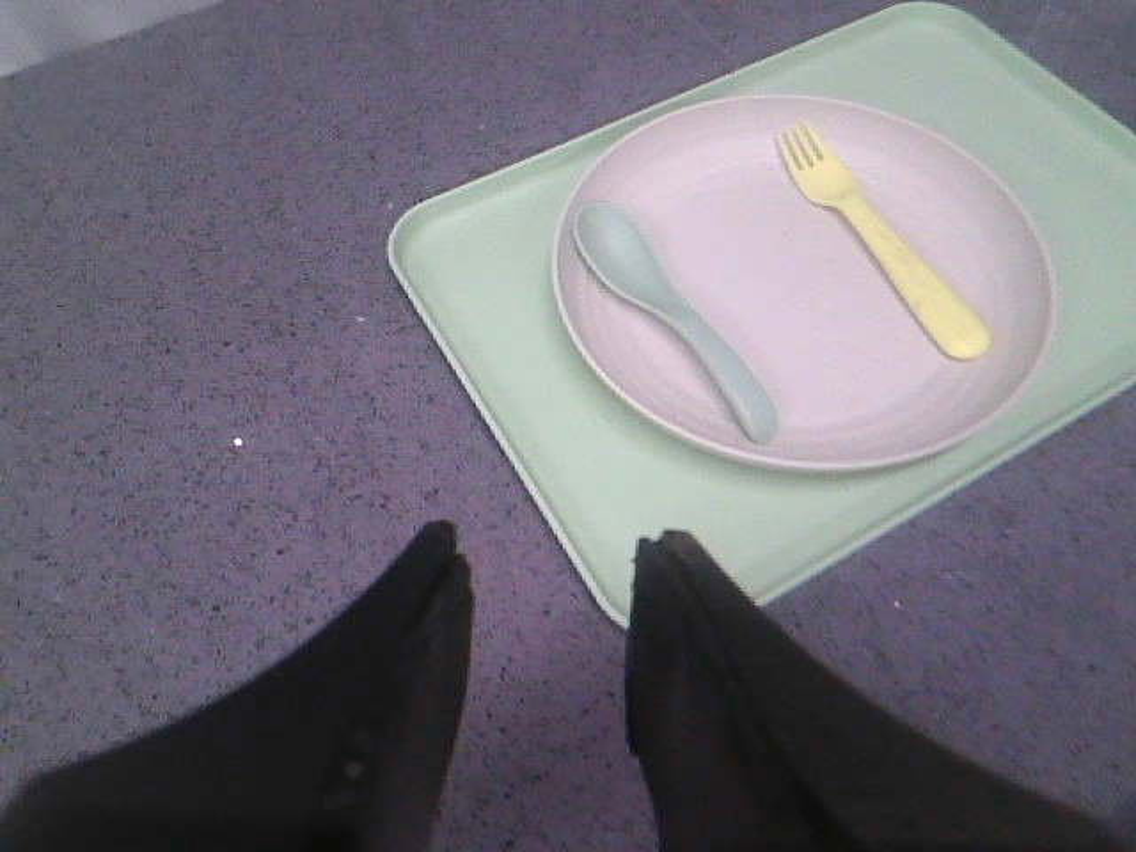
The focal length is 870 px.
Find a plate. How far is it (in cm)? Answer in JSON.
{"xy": [771, 265], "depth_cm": 43.0}
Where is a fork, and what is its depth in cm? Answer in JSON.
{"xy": [826, 181], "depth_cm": 45.4}
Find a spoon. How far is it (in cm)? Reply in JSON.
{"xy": [613, 247], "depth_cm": 42.1}
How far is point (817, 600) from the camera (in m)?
0.341
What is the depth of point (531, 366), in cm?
40.4
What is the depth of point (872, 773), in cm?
6.7
